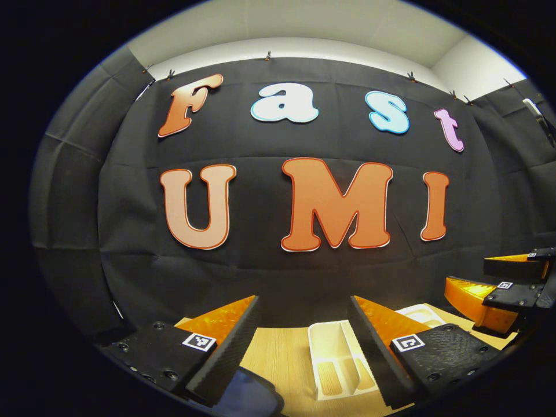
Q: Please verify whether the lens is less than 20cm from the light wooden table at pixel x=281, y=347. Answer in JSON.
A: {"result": false}
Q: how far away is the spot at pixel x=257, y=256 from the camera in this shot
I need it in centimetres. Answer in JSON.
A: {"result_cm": 55.8}
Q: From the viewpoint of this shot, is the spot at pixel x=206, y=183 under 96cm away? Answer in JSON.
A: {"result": true}
